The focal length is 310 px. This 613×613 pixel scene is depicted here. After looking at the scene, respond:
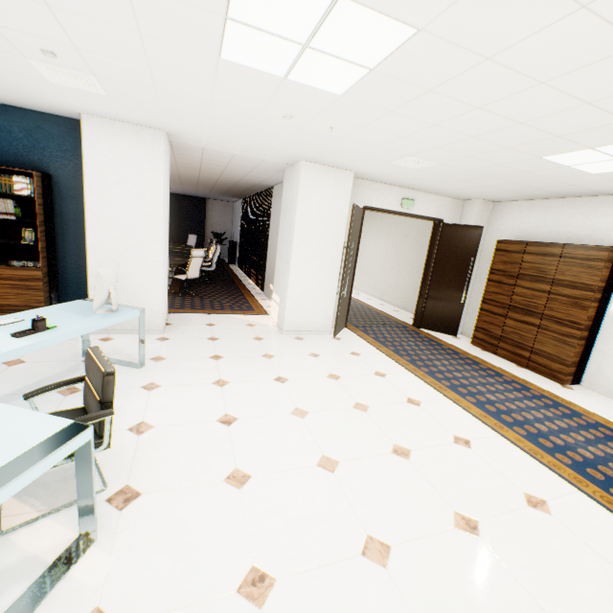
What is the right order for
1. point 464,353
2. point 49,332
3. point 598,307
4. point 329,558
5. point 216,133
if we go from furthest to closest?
point 464,353 → point 598,307 → point 216,133 → point 49,332 → point 329,558

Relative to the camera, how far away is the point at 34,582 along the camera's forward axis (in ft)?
4.99

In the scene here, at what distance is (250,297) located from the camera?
8312 mm

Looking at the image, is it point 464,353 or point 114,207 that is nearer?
point 114,207

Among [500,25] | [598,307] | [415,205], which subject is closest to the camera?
[500,25]

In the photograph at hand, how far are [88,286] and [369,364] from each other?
4341 millimetres

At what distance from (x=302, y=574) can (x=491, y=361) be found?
5.22 m

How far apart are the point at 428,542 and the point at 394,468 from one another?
0.64 meters

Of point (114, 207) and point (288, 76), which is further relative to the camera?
point (114, 207)

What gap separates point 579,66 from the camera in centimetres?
182

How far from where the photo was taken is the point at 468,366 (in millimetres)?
5215

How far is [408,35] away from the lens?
5.70 ft

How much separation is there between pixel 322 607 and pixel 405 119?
366 centimetres

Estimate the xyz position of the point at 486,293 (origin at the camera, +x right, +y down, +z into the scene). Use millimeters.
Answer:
(3644, -262, 6219)

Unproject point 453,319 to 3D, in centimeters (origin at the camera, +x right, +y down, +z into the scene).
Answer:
(332, 29, 691)

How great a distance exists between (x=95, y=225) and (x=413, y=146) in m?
4.35

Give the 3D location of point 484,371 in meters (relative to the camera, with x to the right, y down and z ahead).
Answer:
(2.95, 1.07, 5.08)

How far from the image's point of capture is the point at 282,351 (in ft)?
16.0

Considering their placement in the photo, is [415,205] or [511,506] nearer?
[511,506]

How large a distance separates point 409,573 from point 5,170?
20.4ft

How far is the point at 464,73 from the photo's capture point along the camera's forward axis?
6.66 feet

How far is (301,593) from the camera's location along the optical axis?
1.63 metres

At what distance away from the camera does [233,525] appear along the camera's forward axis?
1952mm
